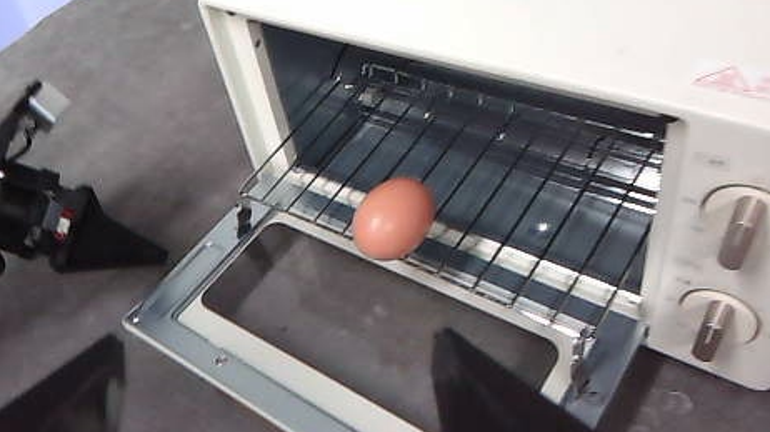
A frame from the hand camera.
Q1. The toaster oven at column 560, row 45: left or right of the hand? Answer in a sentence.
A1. From the hand's current position, the toaster oven at column 560, row 45 is to the right.

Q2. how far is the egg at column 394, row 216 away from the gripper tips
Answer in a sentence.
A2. The separation between the fingertips and the egg at column 394, row 216 measures 0.350 m.

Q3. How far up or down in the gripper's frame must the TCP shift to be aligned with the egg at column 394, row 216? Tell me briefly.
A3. Go 0.119 m down.

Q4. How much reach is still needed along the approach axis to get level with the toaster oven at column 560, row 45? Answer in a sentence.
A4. In the pointing direction, the distance still to close between the jaws and the toaster oven at column 560, row 45 is 0.262 m.

